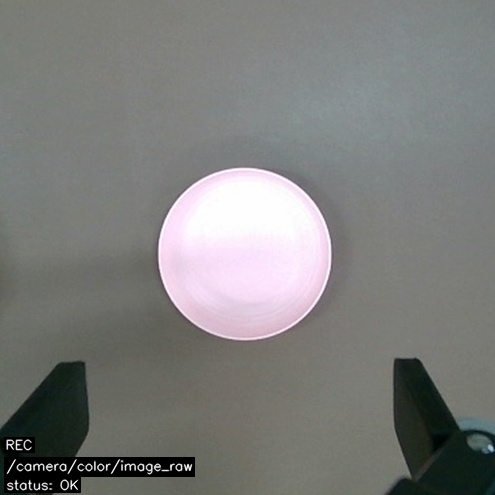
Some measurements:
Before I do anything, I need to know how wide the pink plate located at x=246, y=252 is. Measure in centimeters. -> 19.7 centimeters
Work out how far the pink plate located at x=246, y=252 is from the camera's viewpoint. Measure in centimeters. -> 60.9 centimeters
